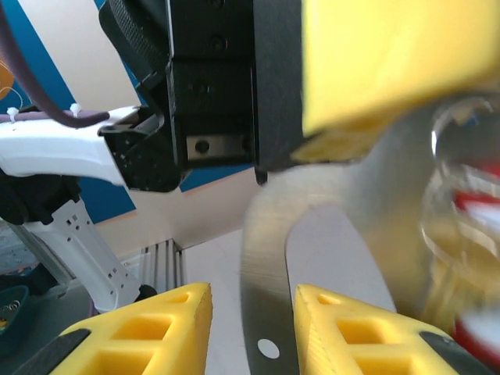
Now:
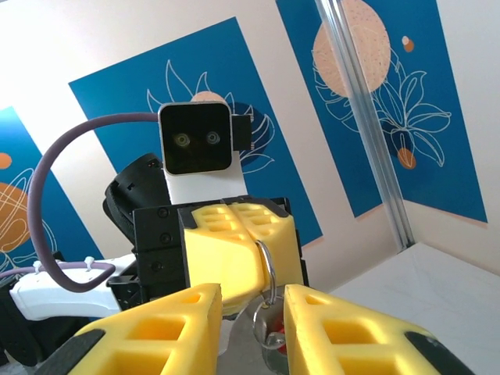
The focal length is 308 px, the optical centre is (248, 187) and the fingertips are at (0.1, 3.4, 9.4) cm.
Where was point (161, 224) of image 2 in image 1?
[211, 19]
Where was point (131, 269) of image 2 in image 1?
[130, 119]
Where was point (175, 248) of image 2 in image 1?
[230, 62]
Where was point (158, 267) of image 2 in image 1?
[203, 91]
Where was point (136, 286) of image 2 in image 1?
[137, 136]
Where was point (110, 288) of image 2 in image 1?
[103, 138]
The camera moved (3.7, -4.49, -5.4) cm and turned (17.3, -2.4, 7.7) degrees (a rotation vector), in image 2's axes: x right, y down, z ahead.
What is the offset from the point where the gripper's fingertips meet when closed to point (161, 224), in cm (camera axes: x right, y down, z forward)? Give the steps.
Same point in image 1: (211, 19)
Lens distortion: small
Without the rotation = (211, 19) rotated by (-17.3, 2.4, -7.7) degrees = (213, 130)
Parallax in y = 130 - 224 = -94 px
Pixels from centre = 130 - 187 = -57 px
Depth = (focal length × move down - pixels from centre × move ahead) / parallax = (308 × (-4.49) - (-57) × (-5.4)) / (-94) = (-1382.92 - 307.8) / (-94) = -1690.72 / (-94) = 18.0 cm
Right of the camera = (x - centre x) × depth / focal length = (161 - 248) × 18.0 / 308 = -5.1 cm
Down from the camera = (y - centre y) × depth / focal length = (224 - 187) × 18.0 / 308 = 2.2 cm
From the fingertips = (right, down, depth) - fingertips = (-5.1, 2.2, 18.0) - (0.1, 3.4, 9.4) = (-5.2, -1.2, 8.6) cm
Between the fingers? no
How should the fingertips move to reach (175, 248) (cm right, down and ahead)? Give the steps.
Same point in image 1: (230, 62)
Lens distortion: small
Without the rotation = (230, 62) rotated by (-17.3, 2.4, -7.7) degrees = (234, 163)
Parallax in y = 163 - 248 = -85 px
Pixels from centre = 163 - 187 = -24 px
Depth = (focal length × move down - pixels from centre × move ahead) / parallax = (308 × (-4.49) - (-24) × (-5.4)) / (-85) = (-1382.92 - 129.6) / (-85) = -1512.52 / (-85) = 17.8 cm
Right of the camera = (x - centre x) × depth / focal length = (175 - 248) × 17.8 / 308 = -4.2 cm
Down from the camera = (y - centre y) × depth / focal length = (248 - 187) × 17.8 / 308 = 3.5 cm
From the fingertips = (right, down, depth) - fingertips = (-4.2, 3.5, 17.8) - (0.1, 3.4, 9.4) = (-4.3, 0.1, 8.4) cm
Between the fingers? no
